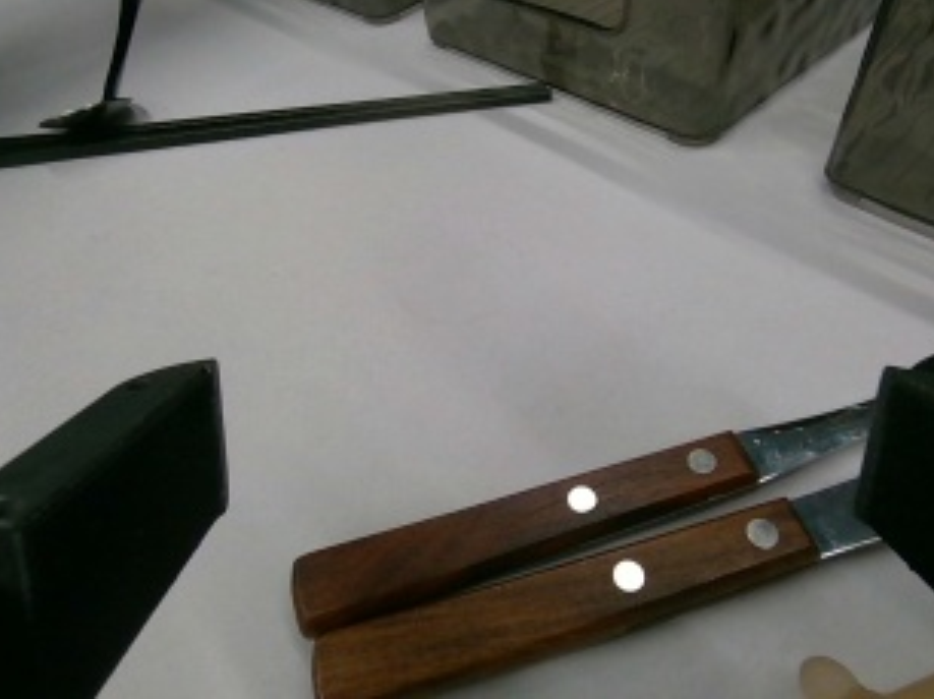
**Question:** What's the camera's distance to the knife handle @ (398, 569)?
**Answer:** Around 129 millimeters

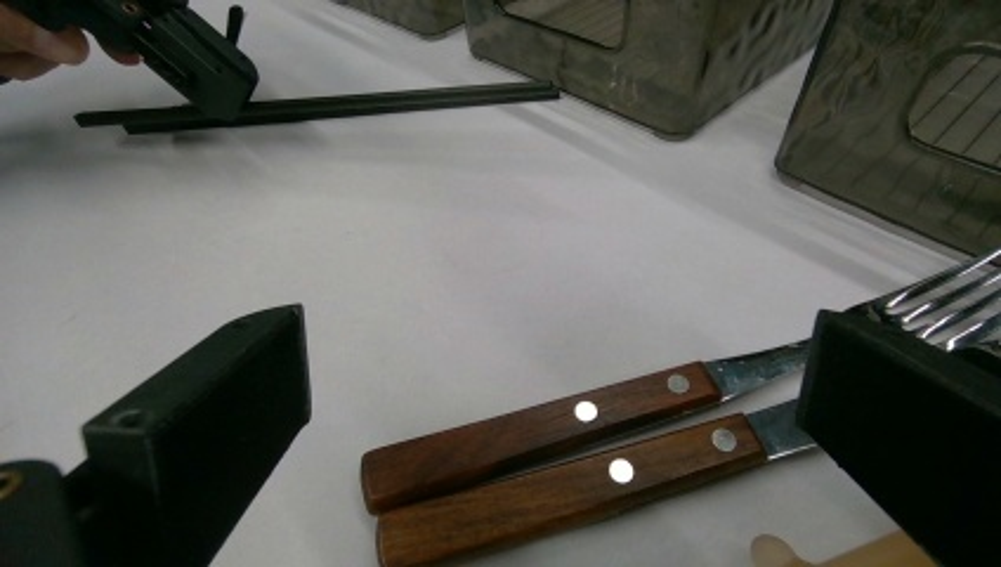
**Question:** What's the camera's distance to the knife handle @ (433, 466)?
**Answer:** Around 129 millimeters

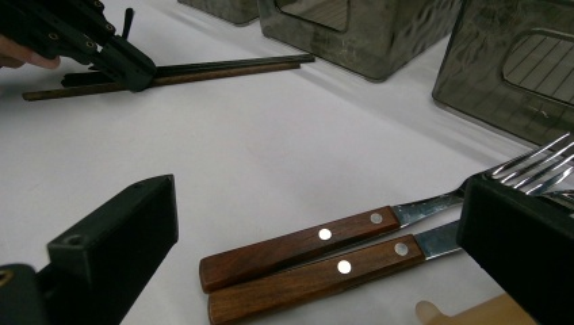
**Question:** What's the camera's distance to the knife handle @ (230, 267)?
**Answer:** Around 133 millimeters

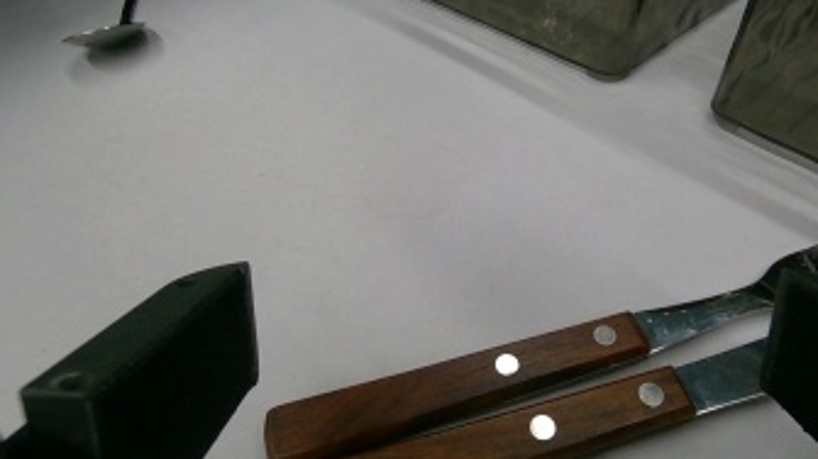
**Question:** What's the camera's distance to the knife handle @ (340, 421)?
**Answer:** Around 125 millimeters

